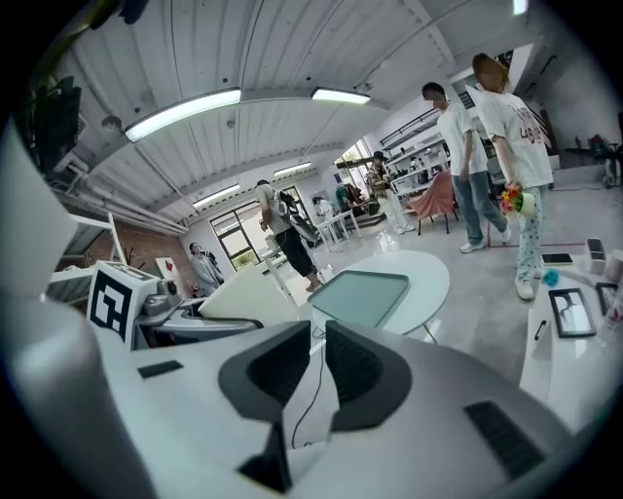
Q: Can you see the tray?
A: Yes.
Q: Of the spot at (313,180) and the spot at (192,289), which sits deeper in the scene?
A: The spot at (313,180).
